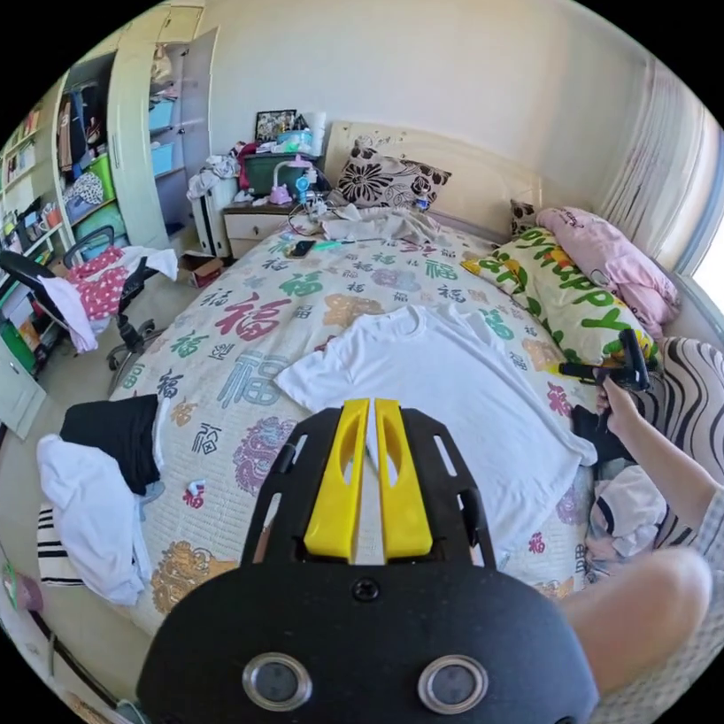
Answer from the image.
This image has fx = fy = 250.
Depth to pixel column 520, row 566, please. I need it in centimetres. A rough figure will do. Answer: Around 32 centimetres.
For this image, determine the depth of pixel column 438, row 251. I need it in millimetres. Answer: Estimated at 1194 millimetres.
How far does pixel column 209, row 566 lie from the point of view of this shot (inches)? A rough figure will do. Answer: Depth: 12 inches.
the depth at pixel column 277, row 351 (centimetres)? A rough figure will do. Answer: The depth is 62 centimetres.
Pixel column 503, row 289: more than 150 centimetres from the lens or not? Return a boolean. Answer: False
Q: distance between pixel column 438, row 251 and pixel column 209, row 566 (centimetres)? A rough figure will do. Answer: Around 146 centimetres.
